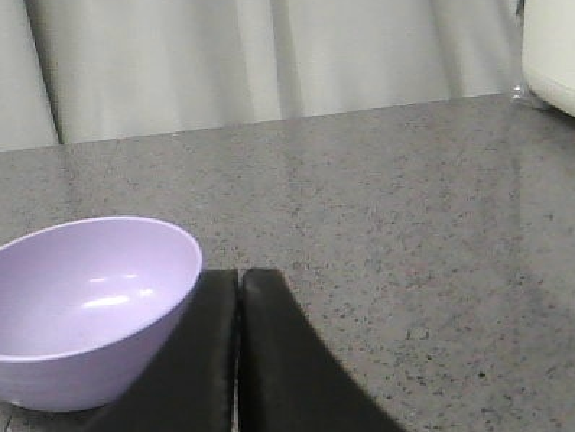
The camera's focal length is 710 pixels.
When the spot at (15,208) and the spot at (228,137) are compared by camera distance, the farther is the spot at (228,137).
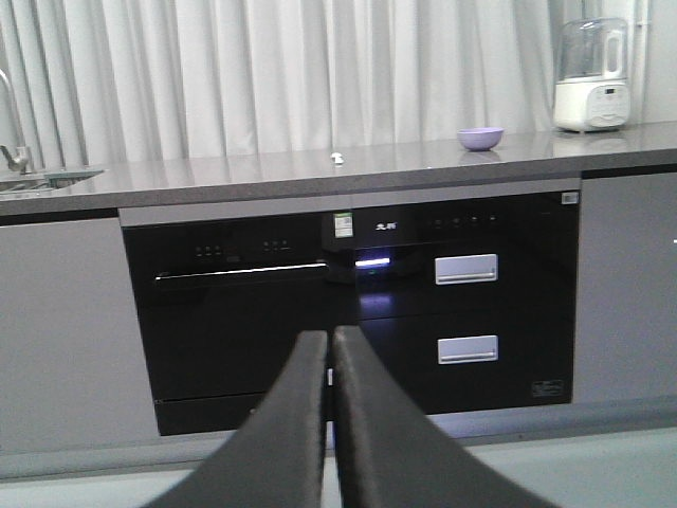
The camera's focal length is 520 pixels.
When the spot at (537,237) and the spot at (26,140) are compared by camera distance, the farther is the spot at (26,140).
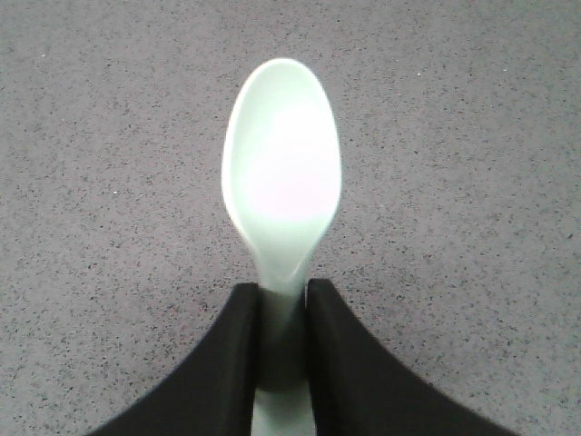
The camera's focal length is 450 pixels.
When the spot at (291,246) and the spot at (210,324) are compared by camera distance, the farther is the spot at (210,324).
